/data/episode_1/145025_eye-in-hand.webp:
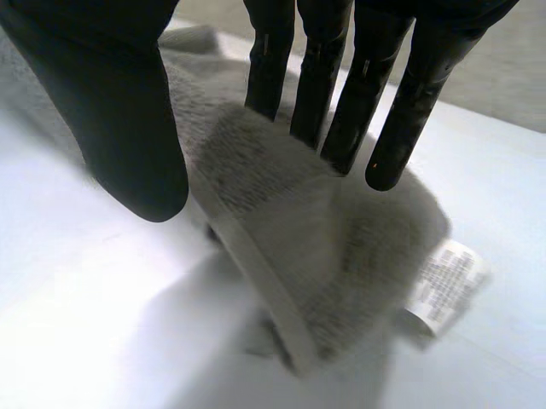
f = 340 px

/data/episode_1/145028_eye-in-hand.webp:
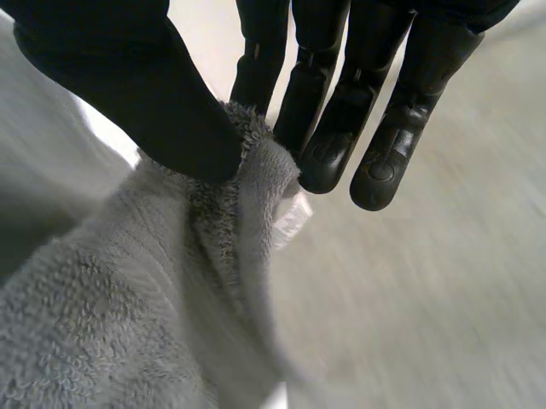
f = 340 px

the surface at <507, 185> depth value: 23.2 inches
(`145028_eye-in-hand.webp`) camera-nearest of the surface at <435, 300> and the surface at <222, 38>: the surface at <435, 300>
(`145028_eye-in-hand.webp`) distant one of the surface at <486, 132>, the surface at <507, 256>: the surface at <486, 132>
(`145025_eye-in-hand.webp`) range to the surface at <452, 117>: 21.7 inches
